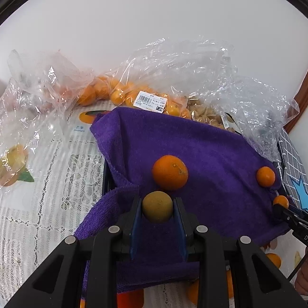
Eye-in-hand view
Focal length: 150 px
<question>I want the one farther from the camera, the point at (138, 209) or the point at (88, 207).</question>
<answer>the point at (88, 207)</answer>
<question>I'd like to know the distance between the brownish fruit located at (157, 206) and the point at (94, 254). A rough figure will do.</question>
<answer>0.06 m</answer>
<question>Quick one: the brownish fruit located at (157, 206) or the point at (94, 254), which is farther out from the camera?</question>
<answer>the brownish fruit located at (157, 206)</answer>
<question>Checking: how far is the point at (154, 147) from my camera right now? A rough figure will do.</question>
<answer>0.21 m</answer>
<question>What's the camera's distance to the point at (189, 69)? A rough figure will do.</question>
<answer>0.29 m</answer>
